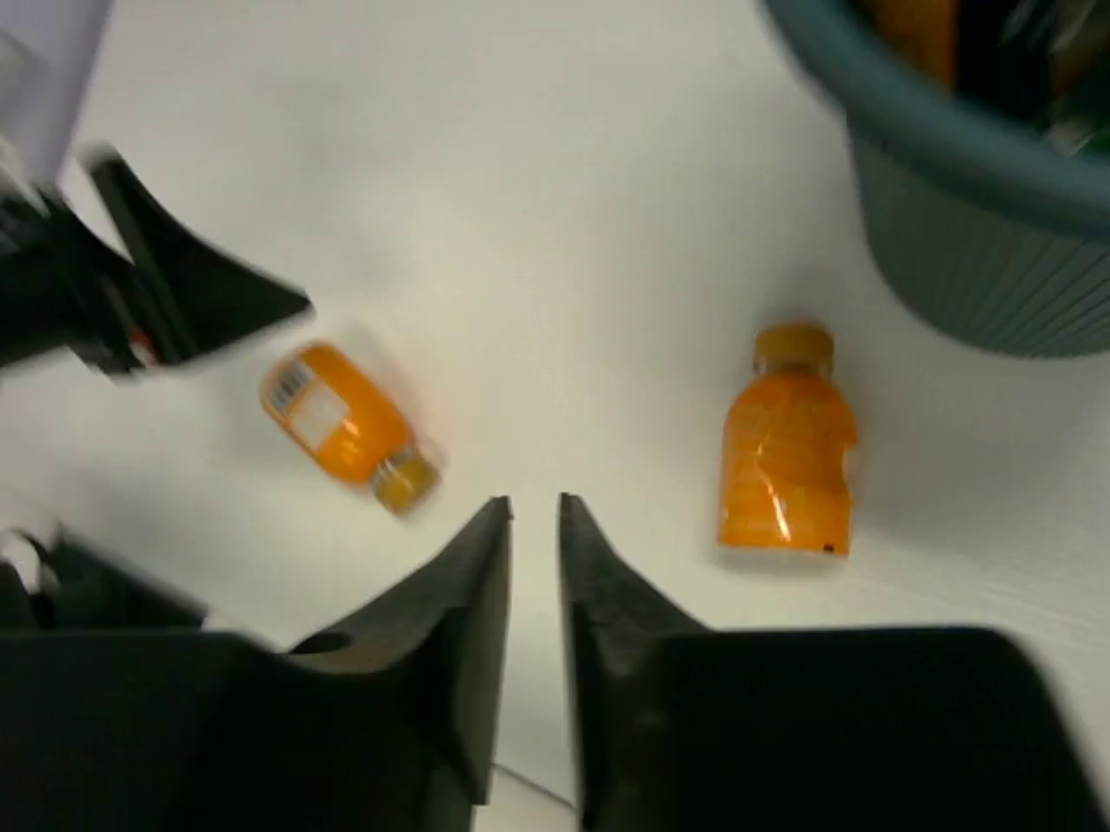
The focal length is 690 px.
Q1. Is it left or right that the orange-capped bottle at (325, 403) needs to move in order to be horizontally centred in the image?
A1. Right.

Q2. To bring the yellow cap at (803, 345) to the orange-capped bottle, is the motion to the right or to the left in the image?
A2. Left.

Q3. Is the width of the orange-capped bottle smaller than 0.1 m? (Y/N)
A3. Y.

